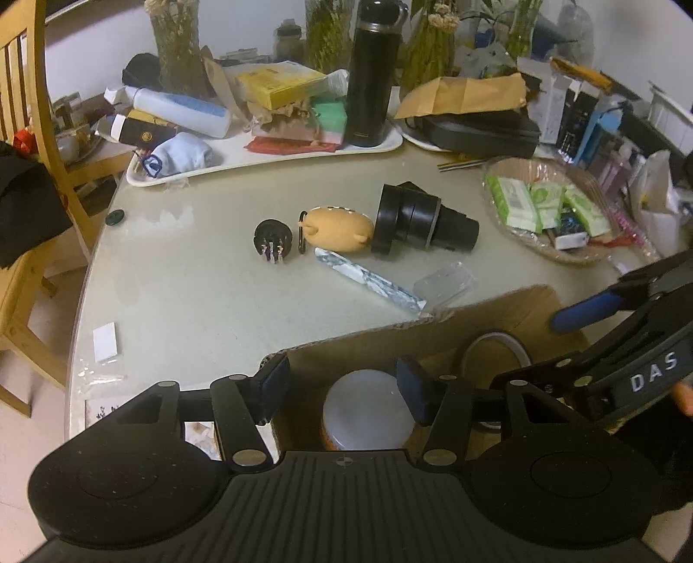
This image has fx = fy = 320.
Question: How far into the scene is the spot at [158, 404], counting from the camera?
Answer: Along the camera's viewing axis, the spot at [158, 404] is 8.0 centimetres out.

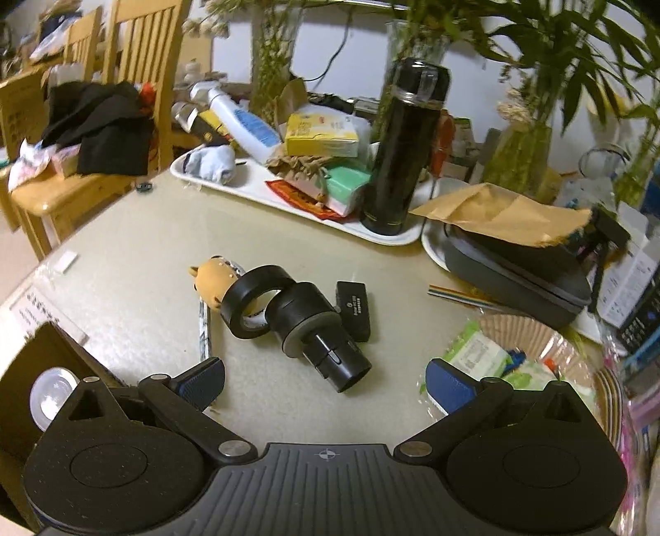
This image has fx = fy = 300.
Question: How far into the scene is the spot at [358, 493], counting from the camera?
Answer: Along the camera's viewing axis, the spot at [358, 493] is 4.5 centimetres out.

